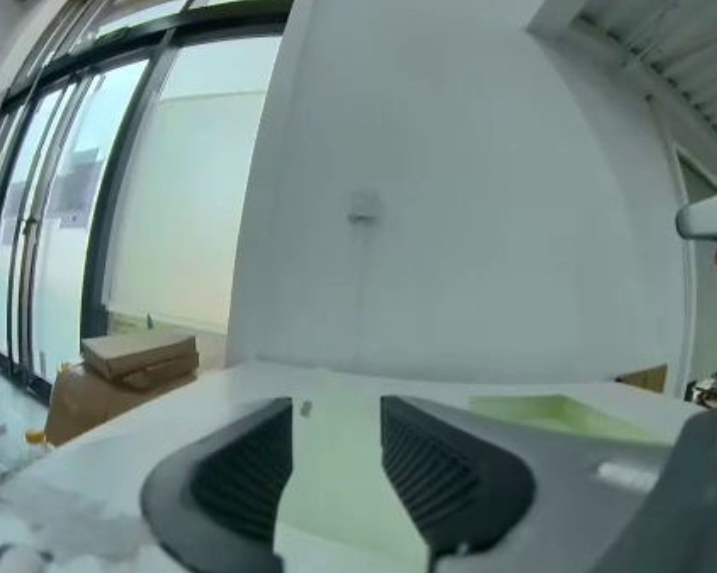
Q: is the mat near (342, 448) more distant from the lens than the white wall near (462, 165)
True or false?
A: False
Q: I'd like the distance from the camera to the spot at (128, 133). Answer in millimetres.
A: Roughly 962 mm
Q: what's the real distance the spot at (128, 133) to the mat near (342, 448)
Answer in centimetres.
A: Roughly 178.3 cm
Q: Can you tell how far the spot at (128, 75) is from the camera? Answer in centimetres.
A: Roughly 101.8 cm
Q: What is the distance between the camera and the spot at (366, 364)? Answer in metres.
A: Roughly 0.748 m
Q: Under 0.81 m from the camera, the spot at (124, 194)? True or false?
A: False
